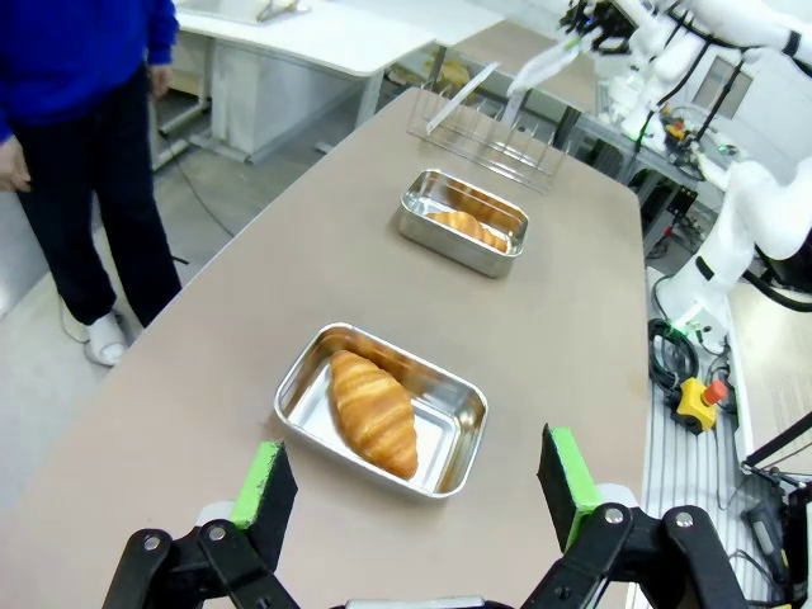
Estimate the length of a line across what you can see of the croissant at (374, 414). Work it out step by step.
Real span ≈ 7.2 cm
Opposite edges: (338, 422), (412, 407)
Span in pixels = sqrt((412 - 338)^2 + (422 - 407)^2) = 76 px
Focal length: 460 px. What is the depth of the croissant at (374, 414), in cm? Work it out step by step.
Depth = focal length * real span / span in pixels = 460 * 7.2 / 76 = 43.6 cm
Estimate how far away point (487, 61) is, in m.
1.660
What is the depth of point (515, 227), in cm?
68.8
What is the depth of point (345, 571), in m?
0.359
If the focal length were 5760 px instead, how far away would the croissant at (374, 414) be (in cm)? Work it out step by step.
Depth = focal length * real span / span in pixels = 5760 * 7.2 / 76 = 545.7 cm
